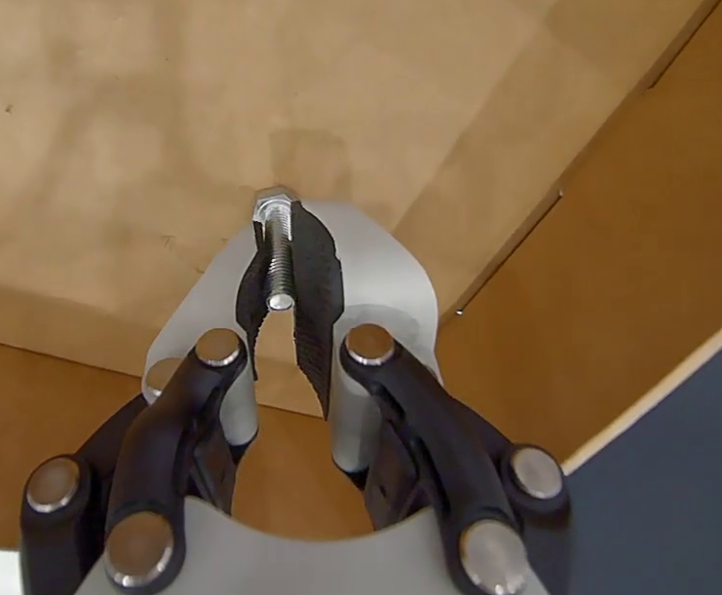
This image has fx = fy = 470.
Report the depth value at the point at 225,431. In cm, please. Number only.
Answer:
8.8
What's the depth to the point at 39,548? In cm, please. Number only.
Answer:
6.3
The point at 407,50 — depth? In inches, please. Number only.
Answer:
4.5
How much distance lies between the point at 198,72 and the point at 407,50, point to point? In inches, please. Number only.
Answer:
2.1
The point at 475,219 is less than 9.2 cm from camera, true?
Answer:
Nope.
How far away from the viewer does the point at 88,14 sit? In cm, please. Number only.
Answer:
9.3
